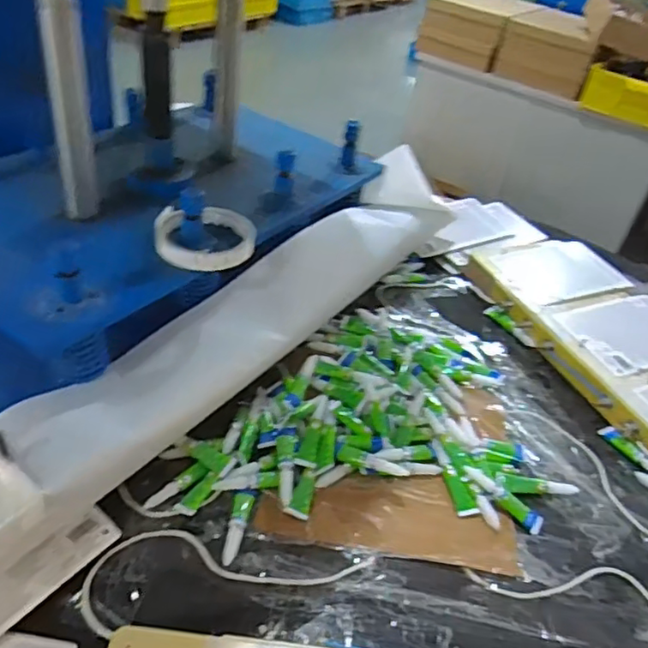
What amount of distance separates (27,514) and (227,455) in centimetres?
17.5

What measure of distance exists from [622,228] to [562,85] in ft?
1.976

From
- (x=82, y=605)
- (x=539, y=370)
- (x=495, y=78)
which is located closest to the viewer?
(x=82, y=605)

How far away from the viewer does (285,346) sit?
0.608 meters

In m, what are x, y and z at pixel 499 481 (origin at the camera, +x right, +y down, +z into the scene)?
(0.166, 0.149, 0.573)

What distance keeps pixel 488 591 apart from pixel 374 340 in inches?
11.42

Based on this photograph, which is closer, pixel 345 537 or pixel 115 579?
pixel 115 579

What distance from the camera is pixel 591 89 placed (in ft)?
7.186

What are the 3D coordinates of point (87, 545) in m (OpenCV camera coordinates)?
(-0.184, 0.173, 0.474)

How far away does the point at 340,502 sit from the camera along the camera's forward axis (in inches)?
21.28

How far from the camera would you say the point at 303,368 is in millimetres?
633

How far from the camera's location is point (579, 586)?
1.677 feet

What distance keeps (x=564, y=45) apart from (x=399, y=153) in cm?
181.5

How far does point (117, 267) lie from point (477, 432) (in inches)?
14.90

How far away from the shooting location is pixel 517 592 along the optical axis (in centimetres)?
50.0

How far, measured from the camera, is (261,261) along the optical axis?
0.630 metres

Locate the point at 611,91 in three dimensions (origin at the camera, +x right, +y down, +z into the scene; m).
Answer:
(1.022, -0.827, 2.159)

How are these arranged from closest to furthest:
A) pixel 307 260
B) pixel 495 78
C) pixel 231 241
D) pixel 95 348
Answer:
1. pixel 95 348
2. pixel 231 241
3. pixel 307 260
4. pixel 495 78

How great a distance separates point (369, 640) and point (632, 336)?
495 mm

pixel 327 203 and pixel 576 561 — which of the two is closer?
pixel 576 561

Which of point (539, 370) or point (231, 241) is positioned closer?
point (231, 241)

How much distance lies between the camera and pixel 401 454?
0.568 metres

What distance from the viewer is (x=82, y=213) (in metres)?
0.576
